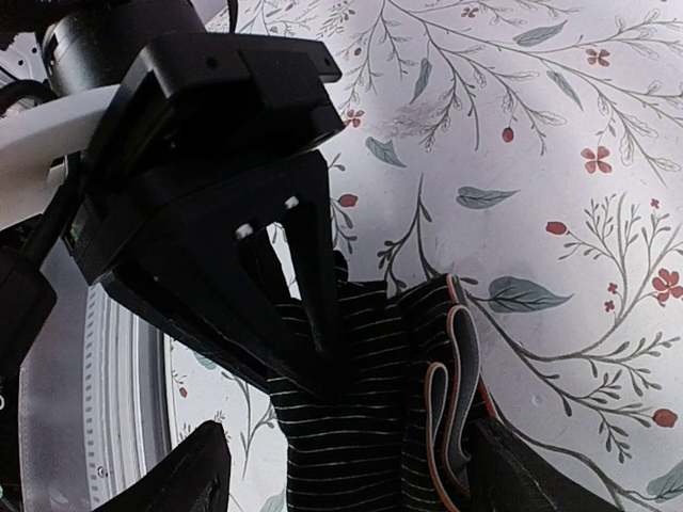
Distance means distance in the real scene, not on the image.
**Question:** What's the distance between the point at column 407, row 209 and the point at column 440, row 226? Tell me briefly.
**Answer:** It comes to 0.019 m.

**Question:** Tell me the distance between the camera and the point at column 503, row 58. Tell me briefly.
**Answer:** Roughly 0.160 m from the viewpoint.

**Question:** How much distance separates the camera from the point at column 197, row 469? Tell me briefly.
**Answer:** 0.072 m, roughly.

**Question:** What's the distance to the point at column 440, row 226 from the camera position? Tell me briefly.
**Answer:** Close to 0.151 m.

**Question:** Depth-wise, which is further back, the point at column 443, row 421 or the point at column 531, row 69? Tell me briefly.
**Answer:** Farther: the point at column 531, row 69

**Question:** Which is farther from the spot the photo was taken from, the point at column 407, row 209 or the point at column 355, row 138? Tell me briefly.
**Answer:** The point at column 355, row 138 is the farther one.

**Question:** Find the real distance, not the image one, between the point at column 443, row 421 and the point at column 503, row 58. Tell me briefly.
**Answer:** Estimated: 0.173 m.

